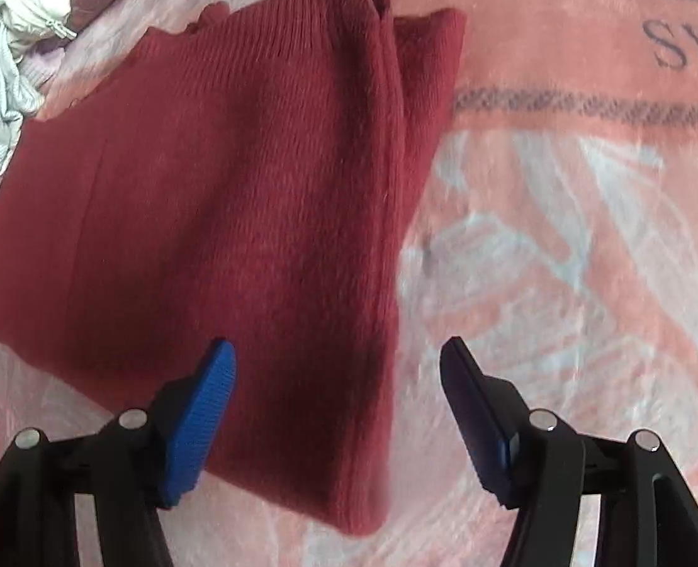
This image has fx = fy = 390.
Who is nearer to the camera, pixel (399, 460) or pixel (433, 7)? That would be pixel (399, 460).
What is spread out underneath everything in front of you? A patterned orange-pink and pale fabric.
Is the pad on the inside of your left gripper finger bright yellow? No, the pad on the inside of my left finger is blue.
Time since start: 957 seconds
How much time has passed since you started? 957 seconds
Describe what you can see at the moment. A dark red knitted garment with ribbed edging lies on a patterned orange-pink and pale cloth. Some lighter fabric is bunched up in the top left corner, and my two black gripper fingers reach in from the bottom of the view.
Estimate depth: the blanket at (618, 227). That's 5.3 in.
